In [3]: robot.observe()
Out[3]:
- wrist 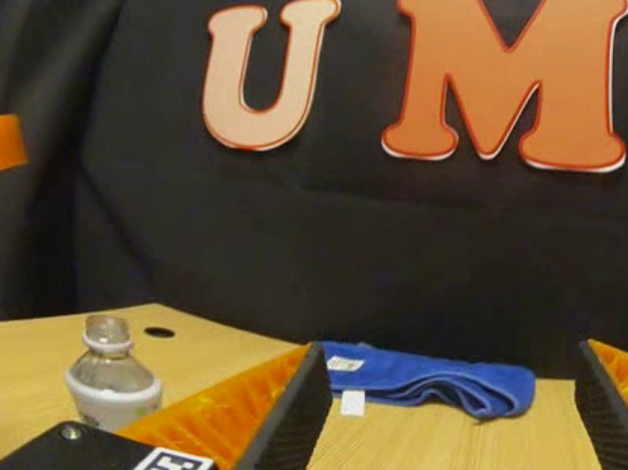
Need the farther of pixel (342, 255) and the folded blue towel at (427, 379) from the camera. pixel (342, 255)
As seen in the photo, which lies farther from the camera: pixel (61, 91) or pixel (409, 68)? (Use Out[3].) pixel (61, 91)
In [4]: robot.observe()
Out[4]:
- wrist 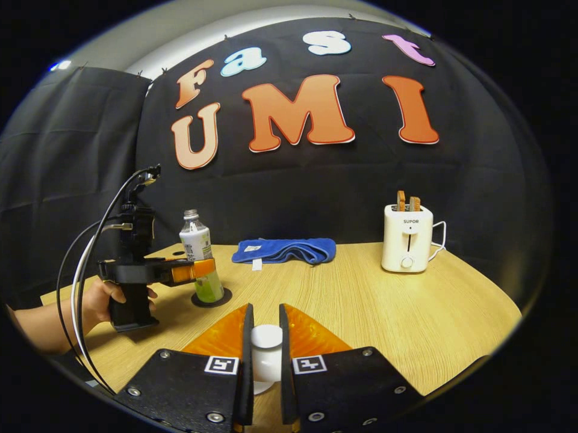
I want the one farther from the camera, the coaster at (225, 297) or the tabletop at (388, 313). coaster
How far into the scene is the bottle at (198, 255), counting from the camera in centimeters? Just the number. 32.5
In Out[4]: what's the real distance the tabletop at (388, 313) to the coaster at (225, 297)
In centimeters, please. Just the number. 33.1
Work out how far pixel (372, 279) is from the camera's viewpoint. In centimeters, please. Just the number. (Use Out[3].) 76.1
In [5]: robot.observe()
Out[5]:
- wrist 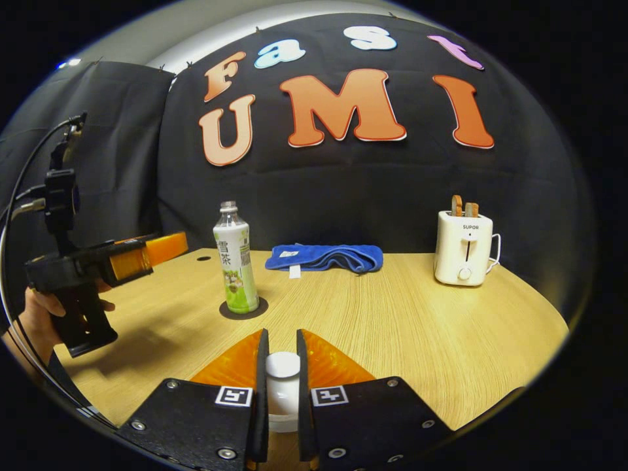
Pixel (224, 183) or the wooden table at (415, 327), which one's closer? wooden table at (415, 327)
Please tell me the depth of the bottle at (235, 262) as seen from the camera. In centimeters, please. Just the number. 31.5
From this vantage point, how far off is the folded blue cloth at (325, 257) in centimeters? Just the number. 56.1
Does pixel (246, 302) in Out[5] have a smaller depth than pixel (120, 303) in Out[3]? Yes
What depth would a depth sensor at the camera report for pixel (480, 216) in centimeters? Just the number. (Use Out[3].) 66.3
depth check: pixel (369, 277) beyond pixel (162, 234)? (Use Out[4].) No
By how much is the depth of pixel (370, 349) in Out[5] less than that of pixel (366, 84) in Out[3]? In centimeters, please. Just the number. 50.7
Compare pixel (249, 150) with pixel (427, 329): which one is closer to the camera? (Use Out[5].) pixel (427, 329)
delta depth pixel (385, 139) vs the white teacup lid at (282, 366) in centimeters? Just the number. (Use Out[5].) 42.4
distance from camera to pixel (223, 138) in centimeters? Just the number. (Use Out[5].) 68.0
